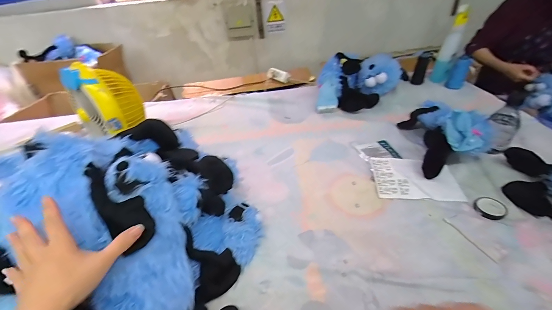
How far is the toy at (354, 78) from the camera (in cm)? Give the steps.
Opposite edges: (316, 80), (400, 79)
True span ~ 28.7 cm
Span in the image = sqrt((400 - 316)**2 + (80 - 79)**2) = 84 px
Focal length ~ 240 px
Distance from the camera = focal length * true span / span in the image = 240 * 28.7 / 84 = 82.0 cm
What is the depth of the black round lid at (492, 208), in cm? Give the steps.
Opposite edges: (473, 202), (507, 214)
True span ~ 7.0 cm
Span in the image = sqrt((507 - 473)**2 + (214 - 202)**2) = 36 px
Distance from the camera = focal length * true span / span in the image = 240 * 7.0 / 36 = 46.7 cm
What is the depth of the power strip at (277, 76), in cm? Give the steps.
Opposite edges: (267, 71), (289, 79)
True span ~ 12.2 cm
Span in the image = sqrt((289 - 267)**2 + (79 - 71)**2) = 23 px
Distance from the camera = focal length * true span / span in the image = 240 * 12.2 / 23 = 127.3 cm
